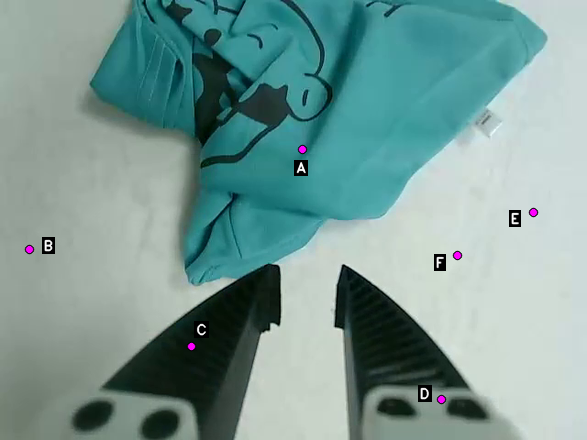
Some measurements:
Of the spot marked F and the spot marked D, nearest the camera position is the spot marked D.
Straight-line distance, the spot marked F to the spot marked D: 191 millimeters.
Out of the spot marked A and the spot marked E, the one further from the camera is the spot marked E.
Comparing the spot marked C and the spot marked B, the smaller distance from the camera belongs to the spot marked C.
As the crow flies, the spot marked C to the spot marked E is 235 millimeters.
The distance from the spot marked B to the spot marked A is 173 millimeters.
